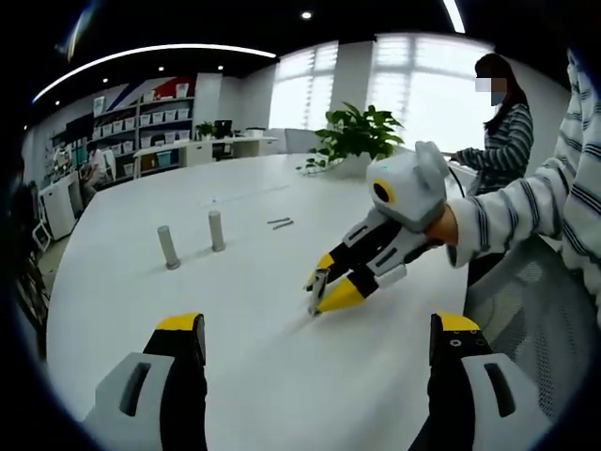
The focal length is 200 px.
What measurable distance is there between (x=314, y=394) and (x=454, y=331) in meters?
0.135

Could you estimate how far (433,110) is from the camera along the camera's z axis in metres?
1.739

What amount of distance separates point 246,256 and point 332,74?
135.28 inches

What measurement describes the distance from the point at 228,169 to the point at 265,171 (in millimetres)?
174

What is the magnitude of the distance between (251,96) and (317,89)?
2342mm

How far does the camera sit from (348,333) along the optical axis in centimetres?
20.0

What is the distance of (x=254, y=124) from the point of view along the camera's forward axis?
13.957 feet

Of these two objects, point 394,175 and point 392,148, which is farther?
point 392,148

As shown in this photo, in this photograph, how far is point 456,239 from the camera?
177 mm

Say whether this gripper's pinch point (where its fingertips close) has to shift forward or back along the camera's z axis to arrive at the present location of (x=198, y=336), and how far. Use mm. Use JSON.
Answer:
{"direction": "back", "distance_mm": 40}

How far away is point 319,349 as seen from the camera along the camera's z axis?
0.589ft

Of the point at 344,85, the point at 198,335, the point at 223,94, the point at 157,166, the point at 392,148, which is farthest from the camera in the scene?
the point at 223,94

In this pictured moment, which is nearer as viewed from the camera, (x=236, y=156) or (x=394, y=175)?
(x=394, y=175)

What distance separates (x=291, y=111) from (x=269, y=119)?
732mm

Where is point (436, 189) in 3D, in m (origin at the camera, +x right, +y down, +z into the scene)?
(0.110, -0.037, 0.153)

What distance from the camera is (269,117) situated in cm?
386.3

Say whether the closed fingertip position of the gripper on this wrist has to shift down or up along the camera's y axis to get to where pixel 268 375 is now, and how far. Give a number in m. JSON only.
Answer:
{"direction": "down", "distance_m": 0.078}

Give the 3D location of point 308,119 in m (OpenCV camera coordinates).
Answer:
(-0.100, -1.955, 3.159)

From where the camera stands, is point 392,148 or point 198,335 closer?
point 198,335

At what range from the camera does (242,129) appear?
465.4cm

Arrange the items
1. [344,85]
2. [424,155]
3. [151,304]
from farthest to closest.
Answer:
[344,85] → [151,304] → [424,155]

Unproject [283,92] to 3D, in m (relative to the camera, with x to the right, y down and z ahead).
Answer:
(-0.641, -2.836, 3.374)

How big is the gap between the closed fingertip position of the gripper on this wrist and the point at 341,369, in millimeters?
93

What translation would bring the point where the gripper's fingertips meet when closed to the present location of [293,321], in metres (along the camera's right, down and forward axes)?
(-0.027, 0.046, 0.092)

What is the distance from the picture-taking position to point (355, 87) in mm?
2265

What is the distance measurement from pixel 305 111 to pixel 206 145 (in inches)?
73.58

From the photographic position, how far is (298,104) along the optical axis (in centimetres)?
320.5
